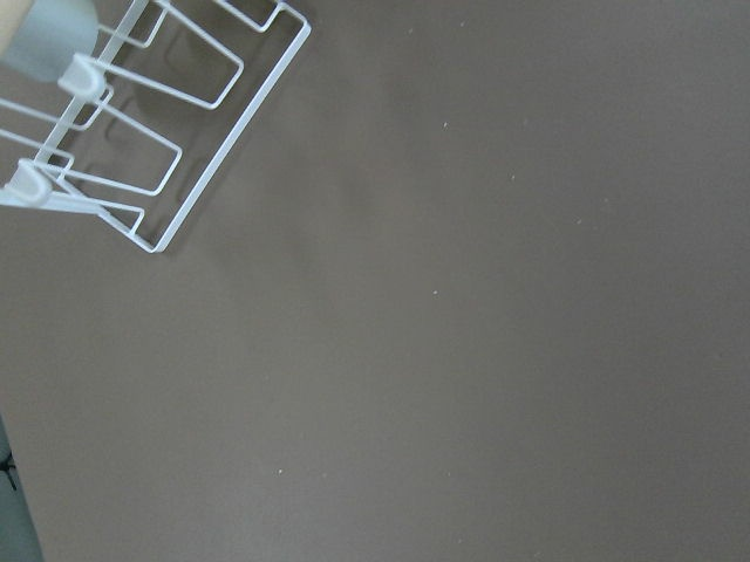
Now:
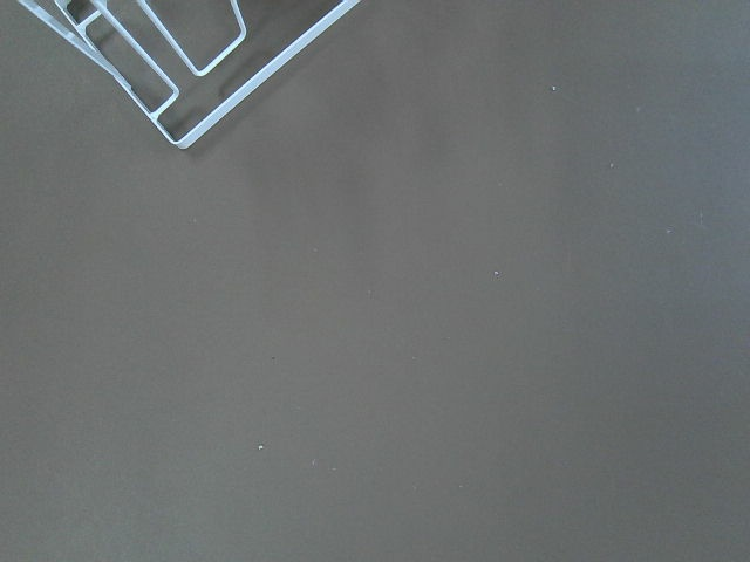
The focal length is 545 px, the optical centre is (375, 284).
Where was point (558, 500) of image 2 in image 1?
[497, 527]
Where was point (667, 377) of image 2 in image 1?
[565, 401]
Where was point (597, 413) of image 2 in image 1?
[511, 446]
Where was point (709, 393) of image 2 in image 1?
[608, 407]
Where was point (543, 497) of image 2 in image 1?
[482, 526]
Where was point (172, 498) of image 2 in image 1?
out of view
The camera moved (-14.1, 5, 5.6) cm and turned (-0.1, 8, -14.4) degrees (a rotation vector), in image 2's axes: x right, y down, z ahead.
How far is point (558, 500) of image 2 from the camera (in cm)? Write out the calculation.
In image 1: (497, 527)
Lens distortion: small
Without the rotation = (497, 527) rotated by (0.1, -8, 14.4) degrees = (357, 536)
Disparity in x = 357 - 558 = -201 px
Pixels from centre = 357 - 375 = -18 px
Depth = (focal length · move right - pixels from centre · move ahead) / disparity = (545 · (-14.1) - (-18) · 5.6) / (-201) = (-7684.5 - (-100.8)) / (-201) = -7583.7 / (-201) = 37.7 cm
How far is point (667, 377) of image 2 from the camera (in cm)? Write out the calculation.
In image 1: (565, 401)
Lens distortion: small
Without the rotation = (565, 401) rotated by (0.1, -8, 14.4) degrees = (451, 429)
Disparity in x = 451 - 667 = -216 px
Pixels from centre = 451 - 375 = 76 px
Depth = (focal length · move right - pixels from centre · move ahead) / disparity = (545 · (-14.1) - 76 · 5.6) / (-216) = (-7684.5 - 425.6) / (-216) = -8110.1 / (-216) = 37.5 cm
